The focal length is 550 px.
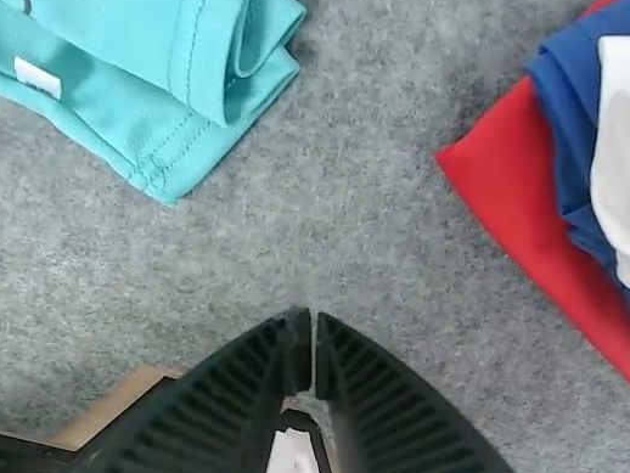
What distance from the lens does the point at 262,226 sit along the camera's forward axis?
212 mm

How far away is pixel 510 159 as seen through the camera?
17.2 centimetres

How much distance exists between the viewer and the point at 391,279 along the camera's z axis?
218mm

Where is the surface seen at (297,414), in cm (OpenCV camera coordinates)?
(-0.8, 7.8, 24.1)

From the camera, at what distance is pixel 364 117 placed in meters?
0.197

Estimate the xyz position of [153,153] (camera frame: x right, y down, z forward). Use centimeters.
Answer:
(-5.8, -3.0, 20.2)

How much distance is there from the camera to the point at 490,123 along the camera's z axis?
0.562ft

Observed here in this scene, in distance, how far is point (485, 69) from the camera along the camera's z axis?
0.189 metres

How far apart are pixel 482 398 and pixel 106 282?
0.539 ft

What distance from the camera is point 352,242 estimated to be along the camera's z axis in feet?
0.699

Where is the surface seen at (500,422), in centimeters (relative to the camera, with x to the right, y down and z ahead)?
(8.3, 8.3, 24.1)

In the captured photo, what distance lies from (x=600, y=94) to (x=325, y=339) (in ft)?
0.316

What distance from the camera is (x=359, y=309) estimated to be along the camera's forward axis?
223mm

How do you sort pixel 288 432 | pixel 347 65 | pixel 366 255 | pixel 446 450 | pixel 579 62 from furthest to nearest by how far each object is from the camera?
1. pixel 288 432
2. pixel 366 255
3. pixel 347 65
4. pixel 579 62
5. pixel 446 450

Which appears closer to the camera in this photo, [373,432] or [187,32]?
[373,432]

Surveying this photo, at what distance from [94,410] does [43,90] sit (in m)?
0.134

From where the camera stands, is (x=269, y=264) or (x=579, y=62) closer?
(x=579, y=62)

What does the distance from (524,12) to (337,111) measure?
7.2cm

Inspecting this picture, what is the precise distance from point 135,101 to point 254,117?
1.63 inches

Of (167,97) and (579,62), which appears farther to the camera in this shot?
(167,97)

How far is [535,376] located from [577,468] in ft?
0.186

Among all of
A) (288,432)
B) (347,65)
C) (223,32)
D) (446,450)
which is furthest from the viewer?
(288,432)

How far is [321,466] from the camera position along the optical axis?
9.57 inches
